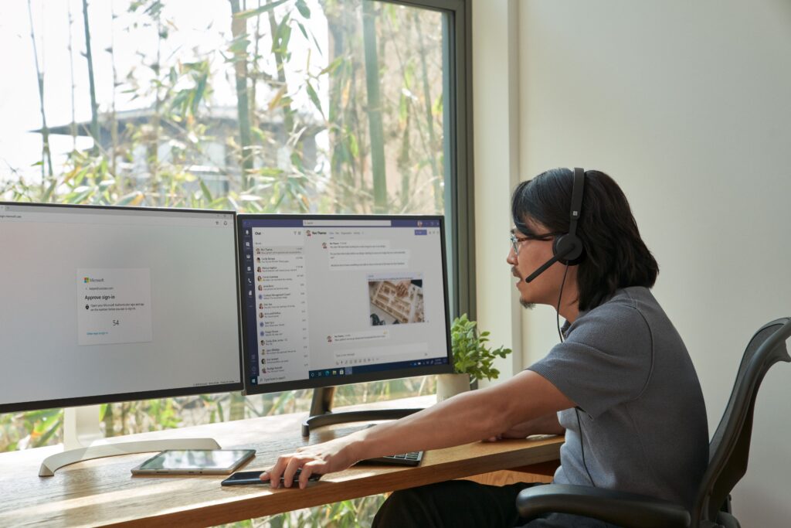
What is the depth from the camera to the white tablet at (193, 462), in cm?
144.2
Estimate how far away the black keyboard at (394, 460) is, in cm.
140.3
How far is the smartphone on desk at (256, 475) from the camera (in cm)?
130.5
